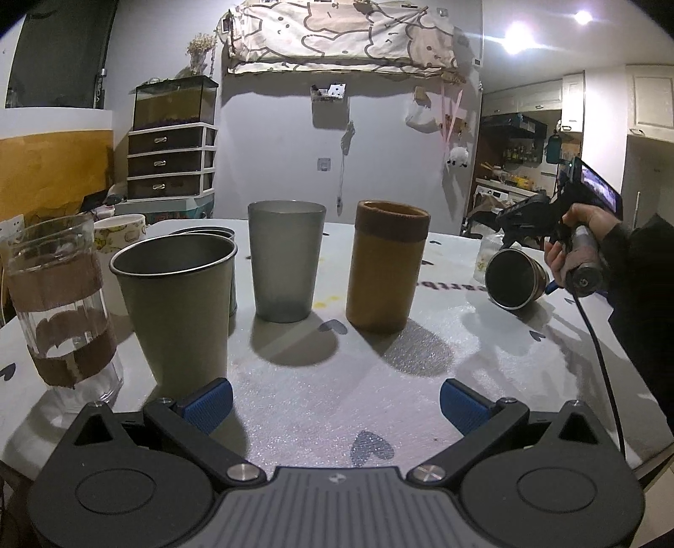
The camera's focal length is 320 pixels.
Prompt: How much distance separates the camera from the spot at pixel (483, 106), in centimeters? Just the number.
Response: 277.8

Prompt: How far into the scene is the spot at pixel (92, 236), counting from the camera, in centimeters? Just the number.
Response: 16.0

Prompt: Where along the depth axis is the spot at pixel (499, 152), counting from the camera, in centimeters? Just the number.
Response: 301.8

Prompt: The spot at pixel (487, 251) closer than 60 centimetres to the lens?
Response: yes

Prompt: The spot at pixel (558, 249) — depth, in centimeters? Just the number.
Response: 30.0

